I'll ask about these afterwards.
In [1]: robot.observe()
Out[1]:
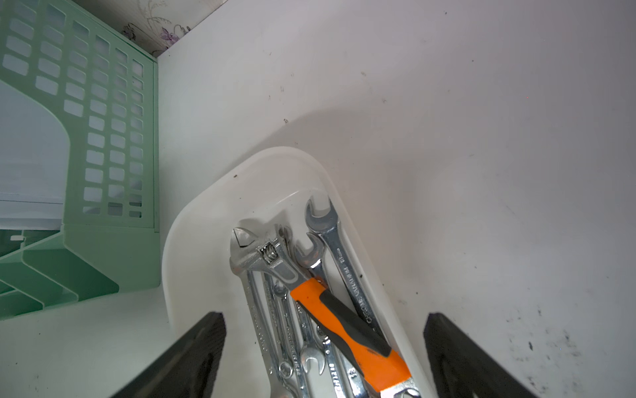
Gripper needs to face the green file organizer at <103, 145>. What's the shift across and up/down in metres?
left by 0.254 metres, then up by 0.023 metres

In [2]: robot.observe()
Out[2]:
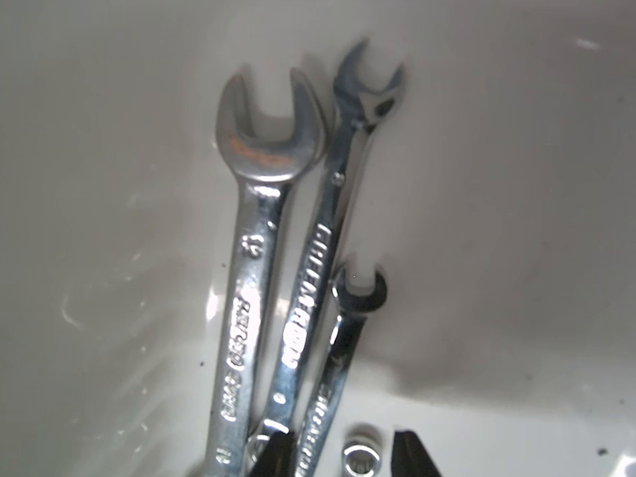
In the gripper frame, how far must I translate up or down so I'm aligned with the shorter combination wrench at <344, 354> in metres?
up by 0.013 metres

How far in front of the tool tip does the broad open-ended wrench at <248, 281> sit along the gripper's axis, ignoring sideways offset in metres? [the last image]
approx. 0.024 metres

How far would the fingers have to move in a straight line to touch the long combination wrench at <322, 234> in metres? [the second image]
approx. 0.053 metres

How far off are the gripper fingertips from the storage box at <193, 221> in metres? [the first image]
approx. 0.159 metres

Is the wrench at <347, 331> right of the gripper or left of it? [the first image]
right

